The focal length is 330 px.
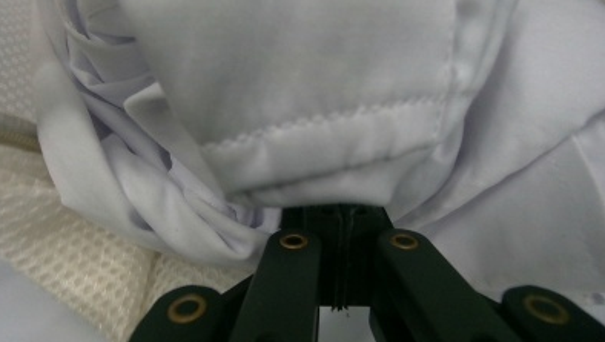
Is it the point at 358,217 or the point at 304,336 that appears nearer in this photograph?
the point at 304,336

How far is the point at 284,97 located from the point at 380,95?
0.022 meters

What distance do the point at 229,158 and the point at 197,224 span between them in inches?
1.16

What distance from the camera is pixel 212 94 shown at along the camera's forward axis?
0.241ft

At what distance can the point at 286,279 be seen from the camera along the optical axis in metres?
0.060

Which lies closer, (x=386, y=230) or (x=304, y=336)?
(x=304, y=336)

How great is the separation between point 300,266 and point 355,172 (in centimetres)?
2.9

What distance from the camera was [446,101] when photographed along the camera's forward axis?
0.083m

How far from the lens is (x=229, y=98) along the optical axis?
0.244 ft

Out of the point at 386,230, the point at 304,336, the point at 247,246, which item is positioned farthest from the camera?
the point at 247,246

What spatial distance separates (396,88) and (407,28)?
13 mm

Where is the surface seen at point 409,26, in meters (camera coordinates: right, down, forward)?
(0.024, -0.032, 0.074)

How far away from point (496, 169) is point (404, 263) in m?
0.059

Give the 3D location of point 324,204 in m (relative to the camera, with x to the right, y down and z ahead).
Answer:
(0.006, 0.008, 0.084)

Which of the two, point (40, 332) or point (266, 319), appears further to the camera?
point (40, 332)

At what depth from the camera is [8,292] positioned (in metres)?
0.111

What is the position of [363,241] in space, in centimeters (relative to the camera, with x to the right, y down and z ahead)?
(1.4, 1.6, 7.7)

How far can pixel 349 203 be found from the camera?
8.5cm

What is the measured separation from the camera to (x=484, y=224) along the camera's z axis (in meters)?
0.119

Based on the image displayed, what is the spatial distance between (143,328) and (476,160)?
0.099m

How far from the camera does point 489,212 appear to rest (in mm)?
117

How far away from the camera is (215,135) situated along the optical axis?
7.7cm

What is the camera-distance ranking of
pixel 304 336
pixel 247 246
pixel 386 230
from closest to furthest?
pixel 304 336 → pixel 386 230 → pixel 247 246
